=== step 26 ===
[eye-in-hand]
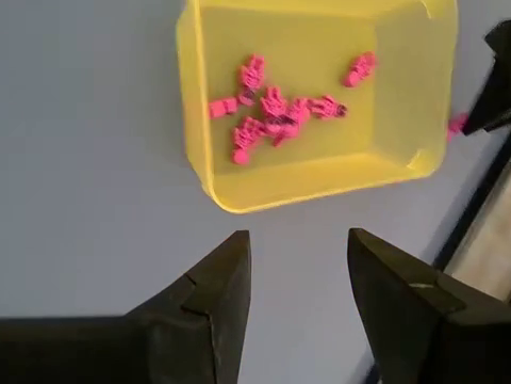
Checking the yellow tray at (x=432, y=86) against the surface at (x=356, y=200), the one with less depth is the yellow tray at (x=432, y=86).
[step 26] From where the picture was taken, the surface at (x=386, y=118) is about 29.2 centimetres away.
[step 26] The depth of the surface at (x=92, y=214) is 22.2 centimetres.
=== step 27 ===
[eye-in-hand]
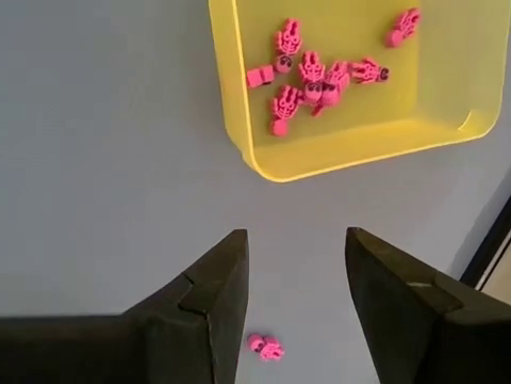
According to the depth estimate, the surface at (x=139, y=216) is 23.1 centimetres from the camera.
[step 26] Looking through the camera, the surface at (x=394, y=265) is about 7.7 centimetres away.
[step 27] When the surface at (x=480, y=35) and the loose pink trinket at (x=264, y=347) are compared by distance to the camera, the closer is the surface at (x=480, y=35).
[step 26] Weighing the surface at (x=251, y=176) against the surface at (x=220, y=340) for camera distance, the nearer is the surface at (x=220, y=340).
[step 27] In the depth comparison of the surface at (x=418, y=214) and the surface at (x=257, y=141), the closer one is the surface at (x=257, y=141).
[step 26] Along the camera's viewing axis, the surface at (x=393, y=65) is 27.7 centimetres out.
